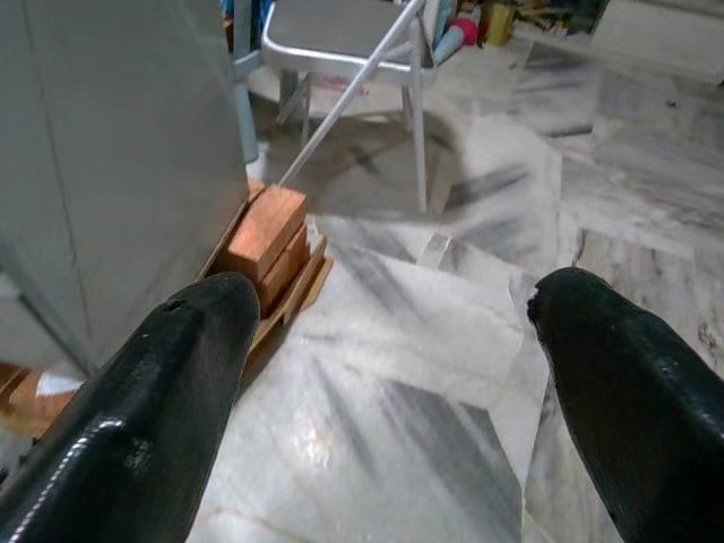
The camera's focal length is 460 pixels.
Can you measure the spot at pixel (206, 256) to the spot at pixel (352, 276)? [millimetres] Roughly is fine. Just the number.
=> 387
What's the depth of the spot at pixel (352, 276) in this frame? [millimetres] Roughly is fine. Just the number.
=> 1068
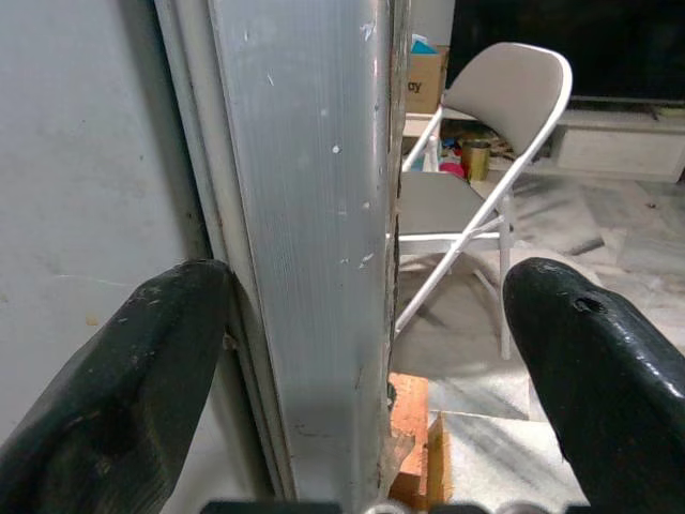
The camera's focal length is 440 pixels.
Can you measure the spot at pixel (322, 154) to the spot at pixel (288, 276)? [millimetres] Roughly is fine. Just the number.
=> 28
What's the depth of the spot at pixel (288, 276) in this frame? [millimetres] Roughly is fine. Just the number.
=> 96
